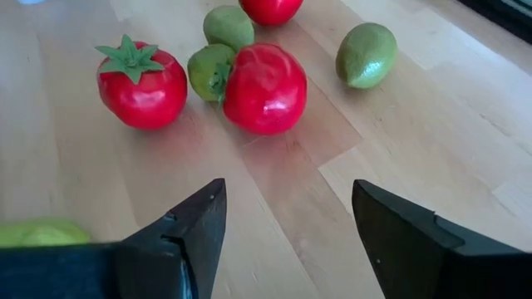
Question: Is the green fruit @ (366, 55) narrow enough to grasp if the fingers open to 10 cm?
Answer: yes

Question: Robot gripper fingers open to 10 cm: is the red tomato @ (264, 100) too wide to fit between them?
Answer: no

Question: The green fruit @ (366, 55) won't move. To reach it, does the red tomato @ (264, 100) go up or down in the image?
Answer: up

Question: The red tomato @ (264, 100) stays put; if you carried the green fruit @ (366, 55) there, would you move it right or left across the image?
Answer: left

